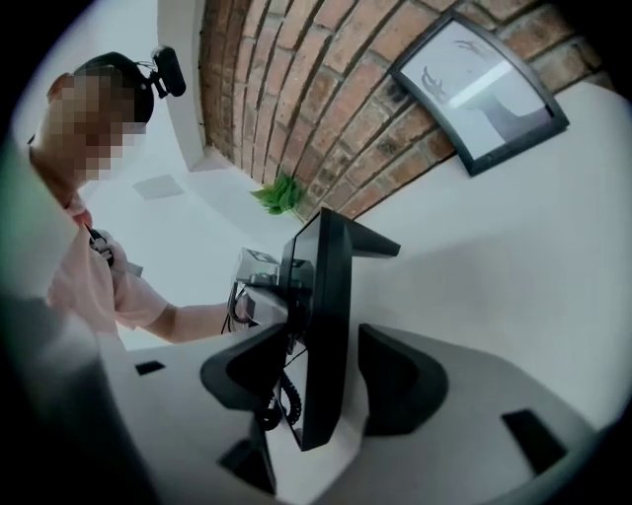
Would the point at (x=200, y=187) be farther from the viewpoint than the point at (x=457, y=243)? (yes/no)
yes
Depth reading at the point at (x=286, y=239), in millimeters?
581 mm
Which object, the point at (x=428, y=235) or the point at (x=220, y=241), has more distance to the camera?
the point at (x=220, y=241)
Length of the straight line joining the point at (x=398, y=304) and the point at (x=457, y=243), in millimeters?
134 mm
